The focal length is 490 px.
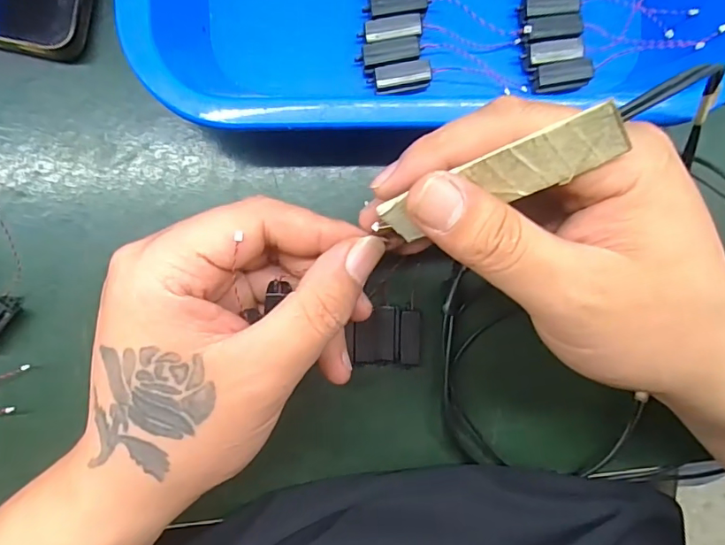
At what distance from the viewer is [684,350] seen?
6.46 inches

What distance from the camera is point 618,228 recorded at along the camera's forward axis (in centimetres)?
16.1

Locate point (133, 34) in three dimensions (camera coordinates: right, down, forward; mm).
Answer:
(-89, -92, 192)

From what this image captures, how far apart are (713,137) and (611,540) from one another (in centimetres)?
21.4

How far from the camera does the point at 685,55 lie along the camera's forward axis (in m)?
0.228

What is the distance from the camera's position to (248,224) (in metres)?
0.174

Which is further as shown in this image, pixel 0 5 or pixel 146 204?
pixel 0 5

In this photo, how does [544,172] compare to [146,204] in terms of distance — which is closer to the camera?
[544,172]

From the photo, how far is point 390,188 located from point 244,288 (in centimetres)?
8.2

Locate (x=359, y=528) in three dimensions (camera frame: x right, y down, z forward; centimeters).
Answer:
(-0.1, 11.8, 22.8)

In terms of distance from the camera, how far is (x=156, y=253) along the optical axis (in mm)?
168

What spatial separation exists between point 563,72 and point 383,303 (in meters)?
0.142

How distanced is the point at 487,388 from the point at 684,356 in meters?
0.110

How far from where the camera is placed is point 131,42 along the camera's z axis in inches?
7.53

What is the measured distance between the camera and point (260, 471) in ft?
0.825

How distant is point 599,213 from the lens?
165 millimetres

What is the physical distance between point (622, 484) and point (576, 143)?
8.06 inches

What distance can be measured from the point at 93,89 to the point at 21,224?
0.073 meters

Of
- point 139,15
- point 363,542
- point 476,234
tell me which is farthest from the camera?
point 363,542

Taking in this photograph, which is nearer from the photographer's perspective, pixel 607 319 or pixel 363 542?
pixel 607 319

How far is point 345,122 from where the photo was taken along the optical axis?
20.0 centimetres

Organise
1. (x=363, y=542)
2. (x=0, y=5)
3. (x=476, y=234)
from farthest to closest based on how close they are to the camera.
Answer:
(x=0, y=5)
(x=363, y=542)
(x=476, y=234)

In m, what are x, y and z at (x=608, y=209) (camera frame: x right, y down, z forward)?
(0.081, -0.021, 0.163)
